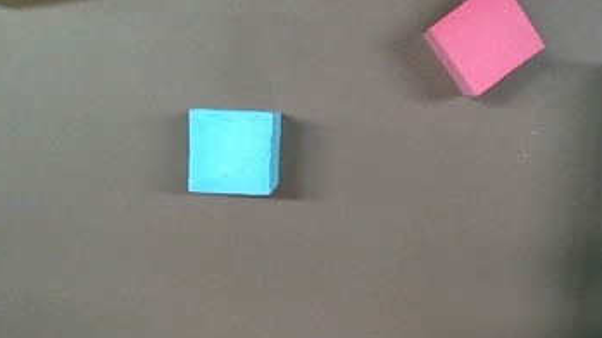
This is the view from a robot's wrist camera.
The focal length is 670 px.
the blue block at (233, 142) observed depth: 485 millimeters
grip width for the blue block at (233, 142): 64 millimeters
